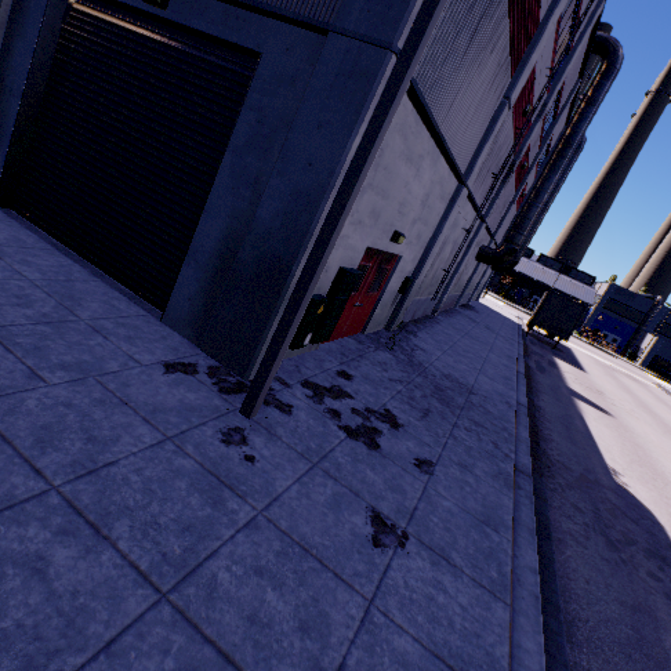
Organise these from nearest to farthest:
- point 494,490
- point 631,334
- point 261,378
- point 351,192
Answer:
point 351,192 < point 261,378 < point 494,490 < point 631,334

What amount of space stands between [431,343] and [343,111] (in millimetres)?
10596

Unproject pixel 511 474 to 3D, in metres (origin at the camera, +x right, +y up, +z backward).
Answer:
(3.07, -2.40, -7.96)

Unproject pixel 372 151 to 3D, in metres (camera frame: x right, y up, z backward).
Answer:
(0.40, 2.04, -4.77)

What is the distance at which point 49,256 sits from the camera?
24.7 ft

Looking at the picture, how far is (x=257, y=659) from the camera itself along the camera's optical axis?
311cm

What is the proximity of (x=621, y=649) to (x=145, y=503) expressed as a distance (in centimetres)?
564

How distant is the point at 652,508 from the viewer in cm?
1053

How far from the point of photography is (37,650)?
2583 millimetres

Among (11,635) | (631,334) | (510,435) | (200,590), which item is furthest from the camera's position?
(631,334)

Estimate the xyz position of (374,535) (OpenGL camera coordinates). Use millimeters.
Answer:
(412, -2090, -4818)

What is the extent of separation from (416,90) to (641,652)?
779cm

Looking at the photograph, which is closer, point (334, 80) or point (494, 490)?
point (334, 80)

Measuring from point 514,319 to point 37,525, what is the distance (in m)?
43.6

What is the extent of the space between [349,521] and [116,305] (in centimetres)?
488

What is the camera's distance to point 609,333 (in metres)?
75.4

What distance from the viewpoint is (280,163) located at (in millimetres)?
6030

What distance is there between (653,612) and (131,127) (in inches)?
439

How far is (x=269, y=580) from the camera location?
12.2ft

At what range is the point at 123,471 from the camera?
4.02 meters

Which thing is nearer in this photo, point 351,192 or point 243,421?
point 351,192

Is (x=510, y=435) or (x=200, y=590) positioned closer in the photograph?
(x=200, y=590)

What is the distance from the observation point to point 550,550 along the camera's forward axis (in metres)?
6.60
